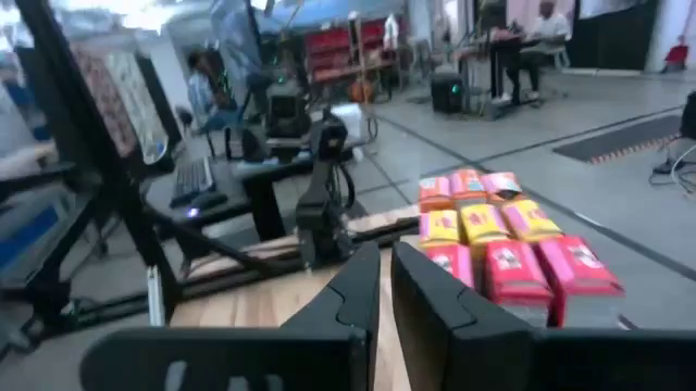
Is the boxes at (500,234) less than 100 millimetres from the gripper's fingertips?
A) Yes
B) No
B
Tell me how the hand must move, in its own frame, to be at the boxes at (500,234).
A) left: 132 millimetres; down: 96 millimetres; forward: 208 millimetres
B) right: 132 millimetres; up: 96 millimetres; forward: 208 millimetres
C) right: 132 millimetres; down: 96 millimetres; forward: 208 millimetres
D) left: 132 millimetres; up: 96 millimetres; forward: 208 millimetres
C
